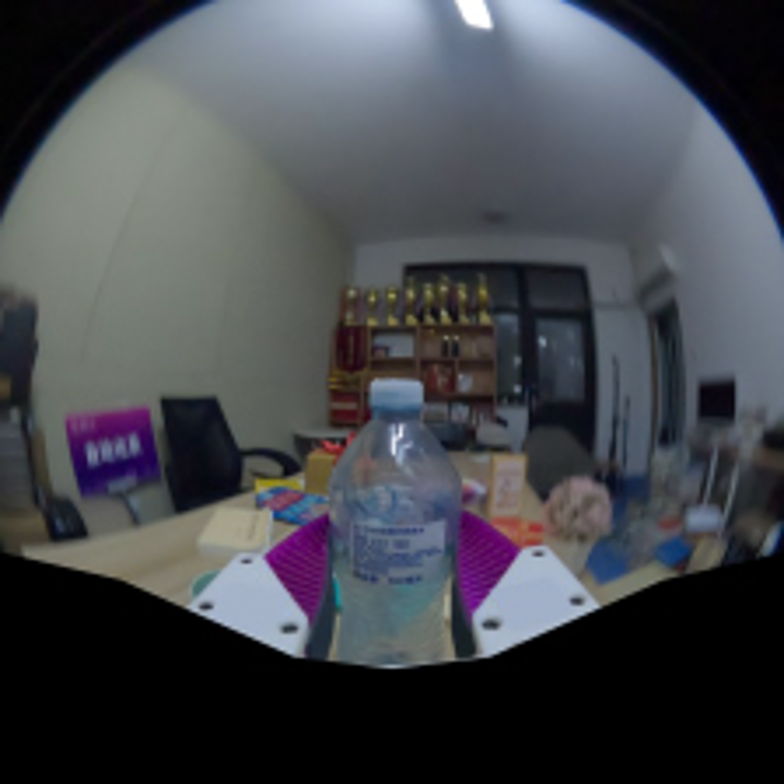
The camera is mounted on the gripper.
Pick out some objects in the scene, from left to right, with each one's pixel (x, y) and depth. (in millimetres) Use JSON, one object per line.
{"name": "black office chair", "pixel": [204, 460], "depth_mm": 1380}
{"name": "gold trophy", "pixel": [351, 299], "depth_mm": 3577}
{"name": "wooden shelf", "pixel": [477, 344], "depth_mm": 3233}
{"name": "orange box", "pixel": [505, 470], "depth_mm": 675}
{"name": "black office chair", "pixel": [554, 453], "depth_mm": 2235}
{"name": "pink flower bouquet", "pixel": [579, 509], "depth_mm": 345}

